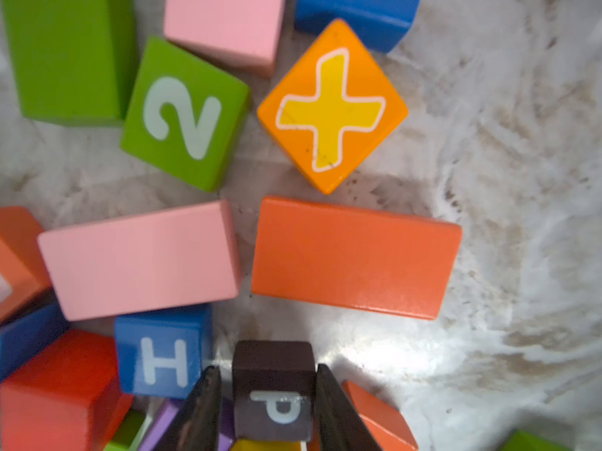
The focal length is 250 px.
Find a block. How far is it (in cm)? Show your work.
Position in the image: (336, 256)
Opposite edges: (256, 243), (450, 271)
Apparent size = sqrt((450 - 256)^2 + (271 - 243)^2) = 196 px
True size: about 5.8 cm
Distance = focal length * true size / apparent size = 250 * 5.8 / 196 = 7.4 cm
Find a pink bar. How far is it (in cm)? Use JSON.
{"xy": [153, 260], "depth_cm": 7.8}
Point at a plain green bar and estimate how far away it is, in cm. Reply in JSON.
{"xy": [73, 44], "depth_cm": 6.7}
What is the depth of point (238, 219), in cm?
8.9
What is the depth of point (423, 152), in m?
0.083
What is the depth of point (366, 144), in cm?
6.5
